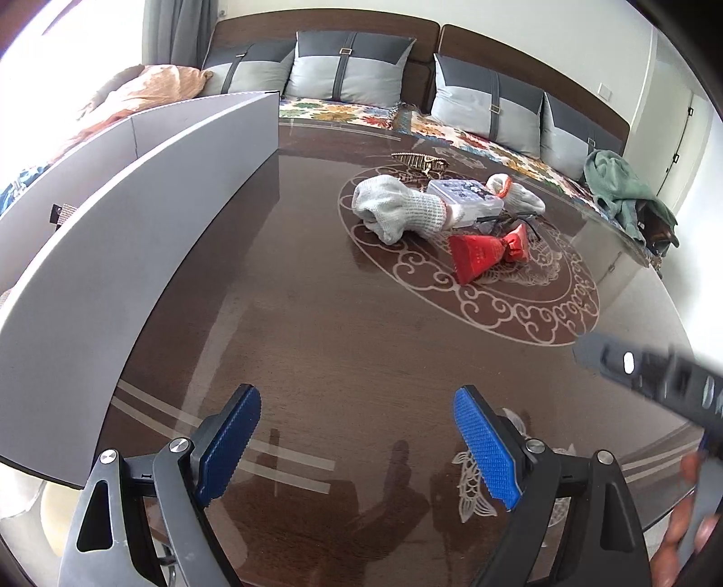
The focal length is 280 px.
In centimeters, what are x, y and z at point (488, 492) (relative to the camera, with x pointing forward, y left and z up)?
(12.8, -8.1, -10.8)

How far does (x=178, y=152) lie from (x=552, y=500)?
0.913 ft

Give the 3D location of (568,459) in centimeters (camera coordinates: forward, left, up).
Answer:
(6.1, -7.0, -4.7)

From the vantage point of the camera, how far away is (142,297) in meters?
0.16

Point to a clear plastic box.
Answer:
(467, 201)

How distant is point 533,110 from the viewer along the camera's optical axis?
2.830 feet

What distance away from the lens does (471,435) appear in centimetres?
9.5

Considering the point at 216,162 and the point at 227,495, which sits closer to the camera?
the point at 227,495

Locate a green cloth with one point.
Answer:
[627, 189]

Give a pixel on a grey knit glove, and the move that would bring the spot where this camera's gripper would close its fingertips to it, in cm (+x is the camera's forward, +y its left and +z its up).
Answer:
(397,209), offset (9.7, -3.8, 12.5)

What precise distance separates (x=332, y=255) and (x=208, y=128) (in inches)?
6.71

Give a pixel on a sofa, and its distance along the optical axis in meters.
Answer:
(421, 78), 0.980 meters

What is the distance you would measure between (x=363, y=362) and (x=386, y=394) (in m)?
0.03

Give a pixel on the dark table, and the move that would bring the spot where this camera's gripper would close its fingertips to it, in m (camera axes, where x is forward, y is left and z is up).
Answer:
(316, 325), offset (0.058, 0.025, 0.027)

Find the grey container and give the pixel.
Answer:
(91, 226)

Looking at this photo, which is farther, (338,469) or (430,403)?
(430,403)

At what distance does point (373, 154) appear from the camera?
403mm

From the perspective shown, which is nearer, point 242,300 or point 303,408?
point 303,408

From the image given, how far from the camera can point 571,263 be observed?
30.0cm

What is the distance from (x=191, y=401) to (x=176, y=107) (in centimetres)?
46.8

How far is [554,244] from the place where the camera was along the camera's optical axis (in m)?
0.32

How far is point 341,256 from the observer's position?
9.24 inches

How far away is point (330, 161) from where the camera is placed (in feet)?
1.20
